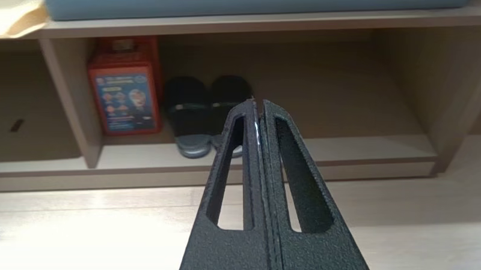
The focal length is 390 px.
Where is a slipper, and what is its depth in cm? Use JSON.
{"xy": [186, 104], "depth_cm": 97.5}
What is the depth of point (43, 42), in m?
0.652
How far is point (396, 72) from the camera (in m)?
1.088
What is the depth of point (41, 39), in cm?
64.8
